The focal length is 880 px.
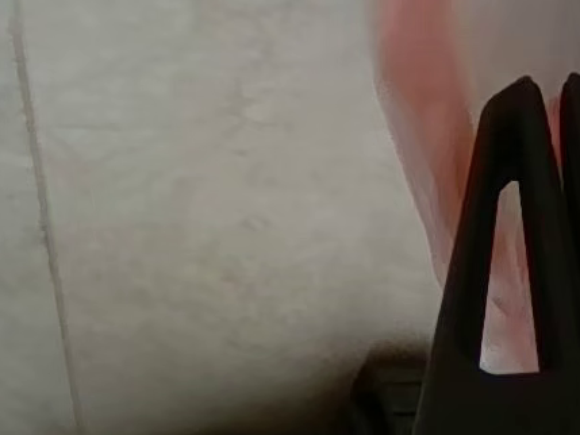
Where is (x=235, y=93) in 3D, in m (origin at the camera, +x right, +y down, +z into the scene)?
(-0.025, -0.059, 0.426)

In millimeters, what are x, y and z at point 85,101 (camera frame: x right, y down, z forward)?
(-91, -54, 426)

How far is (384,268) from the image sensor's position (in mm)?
533

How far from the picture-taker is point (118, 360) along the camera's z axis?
0.57 metres

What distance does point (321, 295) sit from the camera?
1.780 feet

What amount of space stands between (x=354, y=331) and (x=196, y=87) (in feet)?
0.71

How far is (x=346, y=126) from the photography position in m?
0.45

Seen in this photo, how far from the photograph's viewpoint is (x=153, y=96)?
16.75 inches

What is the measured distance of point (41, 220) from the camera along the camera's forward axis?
48.5cm

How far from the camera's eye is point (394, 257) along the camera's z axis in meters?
0.53

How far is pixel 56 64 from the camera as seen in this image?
0.41 metres

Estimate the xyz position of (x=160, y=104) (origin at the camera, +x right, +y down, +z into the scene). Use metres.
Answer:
(-0.059, -0.054, 0.429)

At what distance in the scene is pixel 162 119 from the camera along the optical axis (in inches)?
17.17
